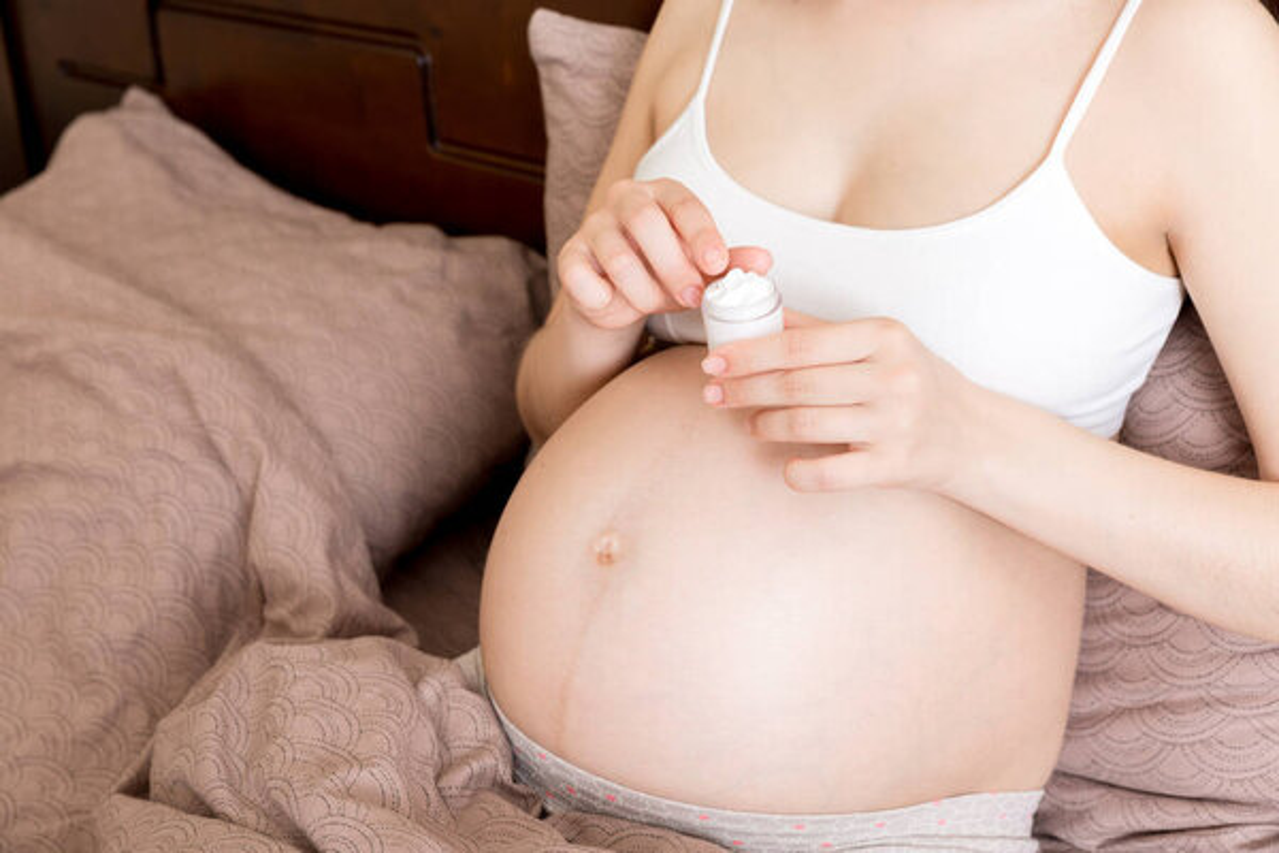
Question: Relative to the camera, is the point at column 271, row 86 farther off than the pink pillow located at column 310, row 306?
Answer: yes

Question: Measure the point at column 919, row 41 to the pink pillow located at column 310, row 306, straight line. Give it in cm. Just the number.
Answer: 51.1

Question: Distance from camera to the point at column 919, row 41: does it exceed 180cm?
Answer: no

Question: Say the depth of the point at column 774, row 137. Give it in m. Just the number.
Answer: 1.066

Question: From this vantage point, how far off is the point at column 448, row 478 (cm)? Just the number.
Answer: 133.8

